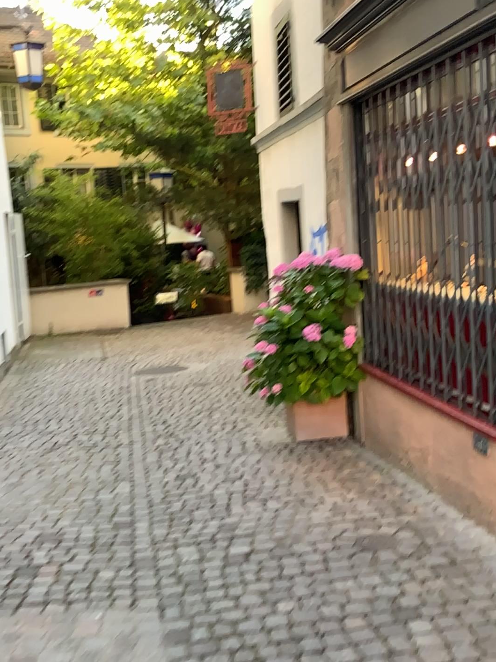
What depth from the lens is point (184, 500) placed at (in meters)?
4.26

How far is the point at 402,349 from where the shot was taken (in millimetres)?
4370

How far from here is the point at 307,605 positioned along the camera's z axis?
2924 mm

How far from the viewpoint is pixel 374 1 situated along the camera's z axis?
3864mm

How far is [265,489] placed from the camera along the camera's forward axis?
4340 mm

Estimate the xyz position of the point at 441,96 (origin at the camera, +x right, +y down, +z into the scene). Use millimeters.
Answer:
(914, -1111, 3542)

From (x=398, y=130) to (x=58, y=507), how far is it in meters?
2.80

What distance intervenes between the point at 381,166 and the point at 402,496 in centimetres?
187

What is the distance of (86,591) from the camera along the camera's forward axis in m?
3.15

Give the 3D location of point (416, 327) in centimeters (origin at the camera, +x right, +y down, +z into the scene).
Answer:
(92, -2, 413)

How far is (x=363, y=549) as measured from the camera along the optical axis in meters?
3.40

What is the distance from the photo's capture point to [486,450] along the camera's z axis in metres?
3.38

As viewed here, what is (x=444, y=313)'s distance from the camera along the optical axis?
3760mm

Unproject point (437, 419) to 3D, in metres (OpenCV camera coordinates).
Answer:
(0.97, 0.45, 3.90)
